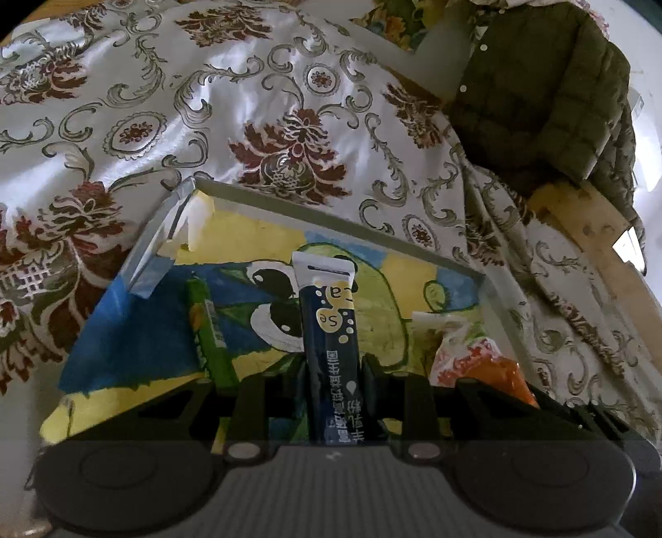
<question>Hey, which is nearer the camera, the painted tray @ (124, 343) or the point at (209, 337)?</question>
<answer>The painted tray @ (124, 343)</answer>
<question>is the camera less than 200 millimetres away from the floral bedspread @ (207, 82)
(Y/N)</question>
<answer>N</answer>
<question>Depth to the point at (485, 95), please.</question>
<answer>~587 millimetres</answer>
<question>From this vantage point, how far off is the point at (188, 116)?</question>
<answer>~281 millimetres</answer>
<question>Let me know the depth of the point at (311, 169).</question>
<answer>~383 millimetres</answer>
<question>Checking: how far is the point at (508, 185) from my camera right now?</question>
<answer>~611 millimetres</answer>
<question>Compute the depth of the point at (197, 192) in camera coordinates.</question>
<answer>~243 millimetres</answer>
